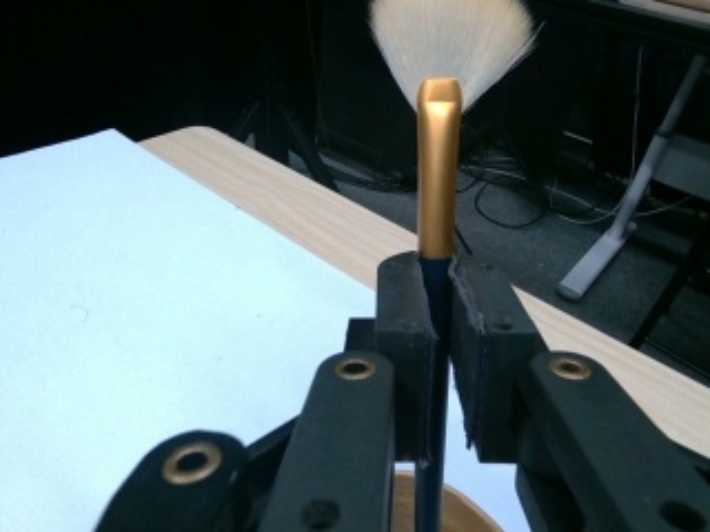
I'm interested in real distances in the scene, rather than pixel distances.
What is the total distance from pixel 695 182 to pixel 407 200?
0.876 metres

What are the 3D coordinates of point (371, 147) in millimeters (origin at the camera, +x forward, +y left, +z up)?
(1659, -61, 408)

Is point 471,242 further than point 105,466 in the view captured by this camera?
Yes

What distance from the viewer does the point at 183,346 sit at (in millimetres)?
302

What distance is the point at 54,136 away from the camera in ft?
3.800

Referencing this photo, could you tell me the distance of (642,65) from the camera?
1447 mm

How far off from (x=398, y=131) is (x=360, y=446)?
159.5 cm

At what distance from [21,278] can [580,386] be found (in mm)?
378

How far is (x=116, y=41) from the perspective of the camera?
1159mm

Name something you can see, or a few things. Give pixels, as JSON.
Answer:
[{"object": "makeup brush", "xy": [438, 167]}]

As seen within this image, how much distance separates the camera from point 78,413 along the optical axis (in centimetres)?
26.5

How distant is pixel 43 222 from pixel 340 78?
1317 mm

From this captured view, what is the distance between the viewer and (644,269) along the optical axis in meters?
1.443

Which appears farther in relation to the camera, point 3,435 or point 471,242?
point 471,242

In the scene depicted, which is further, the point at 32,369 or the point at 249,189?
the point at 249,189

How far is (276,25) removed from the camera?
136.3 cm

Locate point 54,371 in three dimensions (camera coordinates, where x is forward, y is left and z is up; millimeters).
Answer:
(285, 169, -59)

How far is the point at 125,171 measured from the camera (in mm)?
453
